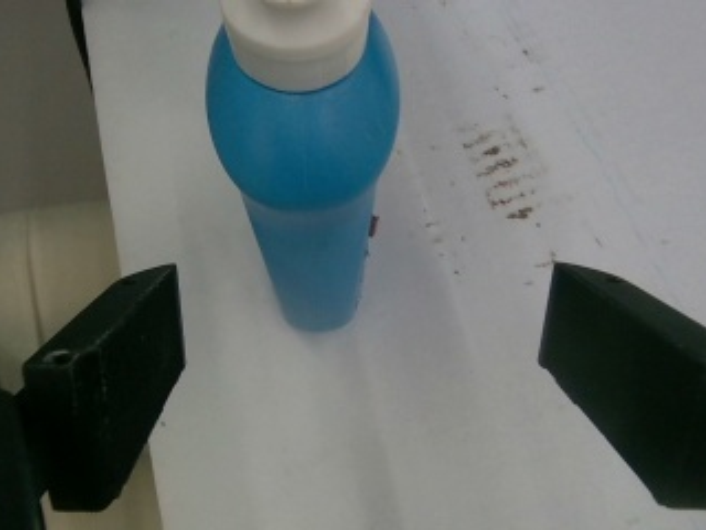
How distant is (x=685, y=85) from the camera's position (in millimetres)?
334

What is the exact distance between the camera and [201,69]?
12.65 inches

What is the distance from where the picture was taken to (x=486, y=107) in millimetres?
321

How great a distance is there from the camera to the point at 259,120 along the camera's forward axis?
11.3cm

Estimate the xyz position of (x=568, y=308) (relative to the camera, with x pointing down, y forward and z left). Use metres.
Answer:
(0.008, 0.095, -0.041)

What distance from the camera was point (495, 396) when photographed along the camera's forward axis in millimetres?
258

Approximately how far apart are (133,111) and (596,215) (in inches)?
11.84

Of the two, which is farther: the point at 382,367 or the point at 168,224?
the point at 168,224

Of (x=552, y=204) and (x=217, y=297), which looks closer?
(x=217, y=297)

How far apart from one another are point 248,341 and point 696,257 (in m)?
0.26

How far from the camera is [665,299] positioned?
0.28 meters

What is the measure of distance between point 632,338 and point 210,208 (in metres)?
0.25

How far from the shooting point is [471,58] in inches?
13.16

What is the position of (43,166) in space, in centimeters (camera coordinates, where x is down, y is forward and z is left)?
(-21.2, 98.1, 66.7)

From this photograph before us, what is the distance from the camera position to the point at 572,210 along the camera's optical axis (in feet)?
0.98

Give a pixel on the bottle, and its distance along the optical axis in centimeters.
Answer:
(307,166), 11.7 centimeters

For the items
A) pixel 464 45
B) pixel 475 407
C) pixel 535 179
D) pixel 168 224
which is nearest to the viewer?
pixel 475 407

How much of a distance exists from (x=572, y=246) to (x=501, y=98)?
10.9 centimetres
